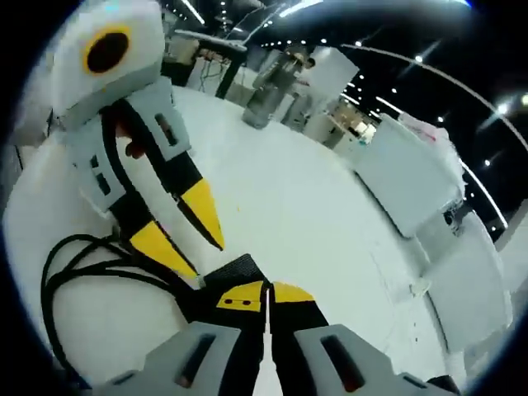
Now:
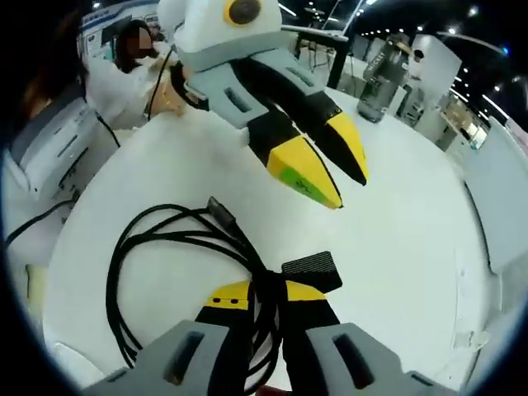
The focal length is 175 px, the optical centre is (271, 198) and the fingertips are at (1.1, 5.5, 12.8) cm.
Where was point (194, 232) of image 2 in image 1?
[110, 262]
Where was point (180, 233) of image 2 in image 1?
[98, 265]
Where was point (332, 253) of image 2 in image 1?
[251, 255]
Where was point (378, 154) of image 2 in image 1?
[264, 159]
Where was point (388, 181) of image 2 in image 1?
[279, 182]
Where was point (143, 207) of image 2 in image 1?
[56, 242]
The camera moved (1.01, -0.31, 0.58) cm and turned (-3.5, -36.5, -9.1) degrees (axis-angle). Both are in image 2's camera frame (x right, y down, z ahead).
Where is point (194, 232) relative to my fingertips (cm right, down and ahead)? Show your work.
Same point in image 1: (110, 262)
Lens distortion: too large to triangulate
Depth ≈ 13.8 cm
Right of the camera ≈ -6.7 cm
Down from the camera ≈ 2.9 cm
From the fingertips = (right, down, depth) − fingertips = (-6.7, 2.9, 13.8) − (1.1, 5.5, 12.8) = (-7.8, -2.6, 1.0) cm
Between the fingers? no
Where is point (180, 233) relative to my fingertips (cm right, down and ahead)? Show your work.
Same point in image 1: (98, 265)
Lens distortion: too large to triangulate
Depth ≈ 13.4 cm
Right of the camera ≈ -7.9 cm
Down from the camera ≈ 3.0 cm
From the fingertips = (right, down, depth) − fingertips = (-7.9, 3.0, 13.4) − (1.1, 5.5, 12.8) = (-9.0, -2.5, 0.6) cm
Between the fingers? no
